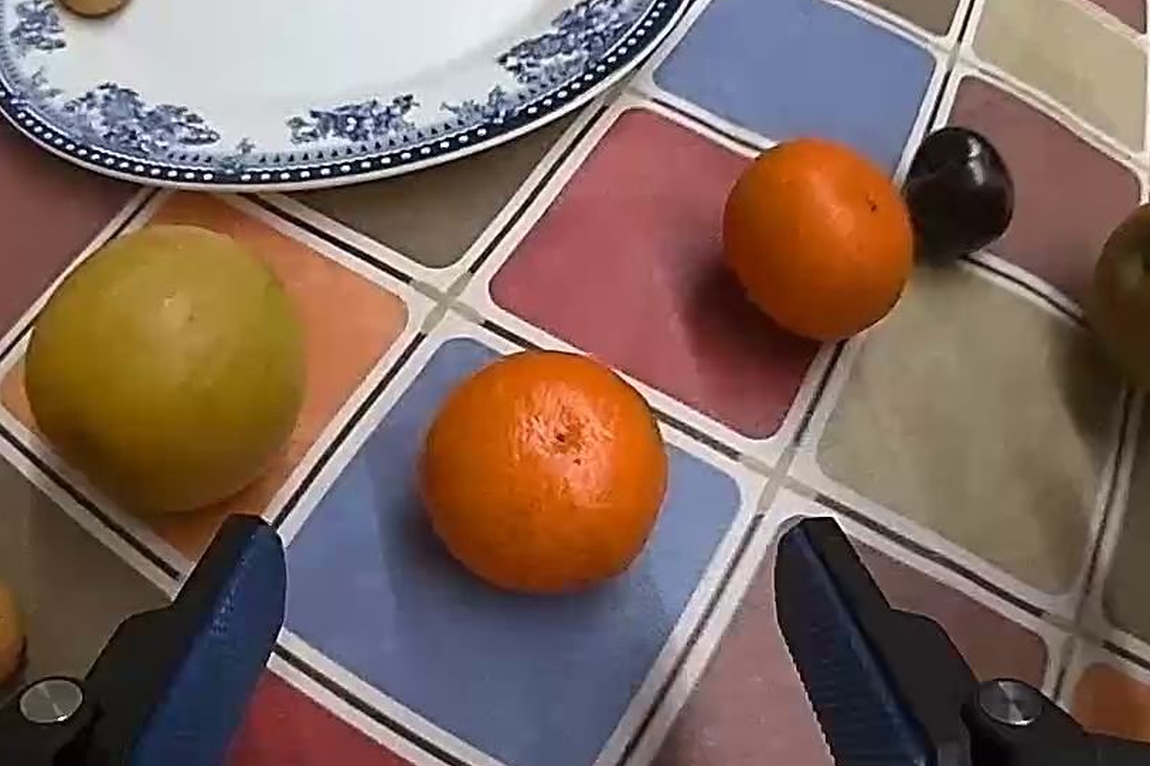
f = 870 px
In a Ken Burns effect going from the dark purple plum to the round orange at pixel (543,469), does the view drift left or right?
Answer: left
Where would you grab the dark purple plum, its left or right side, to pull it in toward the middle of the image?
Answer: left
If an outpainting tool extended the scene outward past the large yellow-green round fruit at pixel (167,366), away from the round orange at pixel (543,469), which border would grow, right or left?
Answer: left
